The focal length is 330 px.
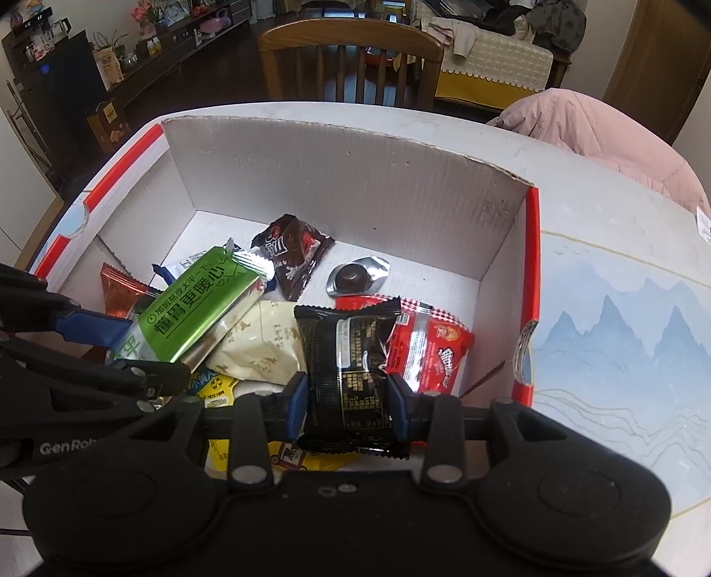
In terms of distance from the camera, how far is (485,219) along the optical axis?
20.3 centimetres

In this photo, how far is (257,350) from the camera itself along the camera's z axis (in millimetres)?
184

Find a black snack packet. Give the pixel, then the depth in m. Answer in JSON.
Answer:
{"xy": [349, 372], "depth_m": 0.137}

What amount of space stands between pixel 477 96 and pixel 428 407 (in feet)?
6.292

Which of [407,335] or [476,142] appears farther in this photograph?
[476,142]

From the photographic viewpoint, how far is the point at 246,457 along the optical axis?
6.2 cm

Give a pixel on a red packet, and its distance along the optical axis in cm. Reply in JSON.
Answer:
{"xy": [426, 346], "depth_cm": 19.7}

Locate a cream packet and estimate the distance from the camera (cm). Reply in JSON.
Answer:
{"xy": [262, 343], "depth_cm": 18.4}

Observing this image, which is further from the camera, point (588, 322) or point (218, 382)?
point (588, 322)

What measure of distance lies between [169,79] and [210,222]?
299.5 cm

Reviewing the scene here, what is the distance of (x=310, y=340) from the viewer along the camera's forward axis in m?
0.145

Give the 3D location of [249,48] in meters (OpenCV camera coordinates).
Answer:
(-0.962, -2.447, 2.403)

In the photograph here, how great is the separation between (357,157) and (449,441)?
0.594 feet

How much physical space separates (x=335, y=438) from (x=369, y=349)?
41 mm

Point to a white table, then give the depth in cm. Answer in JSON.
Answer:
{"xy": [613, 230], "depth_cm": 29.5}

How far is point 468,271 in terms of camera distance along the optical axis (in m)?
0.254

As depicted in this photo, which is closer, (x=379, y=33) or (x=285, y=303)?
(x=285, y=303)

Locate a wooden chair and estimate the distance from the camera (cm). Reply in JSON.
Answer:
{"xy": [351, 31], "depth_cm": 59.4}

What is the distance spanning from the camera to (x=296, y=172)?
0.225m

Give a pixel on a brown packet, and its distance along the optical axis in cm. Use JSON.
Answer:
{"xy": [291, 250], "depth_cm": 23.1}

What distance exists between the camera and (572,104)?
44.4 cm

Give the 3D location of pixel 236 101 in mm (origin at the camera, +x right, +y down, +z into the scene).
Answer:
(-747, -1321, 1806)

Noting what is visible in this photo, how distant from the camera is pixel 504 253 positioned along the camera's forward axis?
19.8 cm
